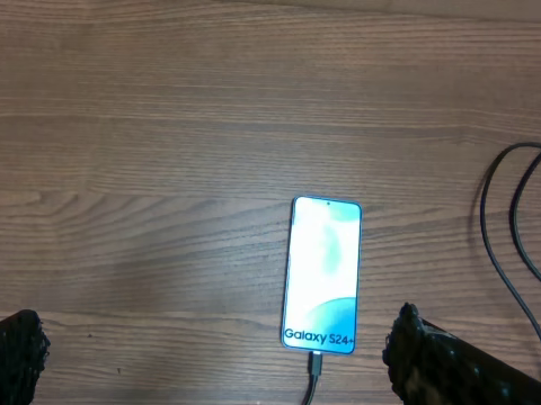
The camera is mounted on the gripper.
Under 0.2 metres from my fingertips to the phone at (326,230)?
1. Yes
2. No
2. No
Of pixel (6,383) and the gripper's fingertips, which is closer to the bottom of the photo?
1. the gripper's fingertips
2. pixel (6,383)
2. pixel (6,383)
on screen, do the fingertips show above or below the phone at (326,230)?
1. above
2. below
2. below
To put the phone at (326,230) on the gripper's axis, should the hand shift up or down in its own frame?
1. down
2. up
1. down
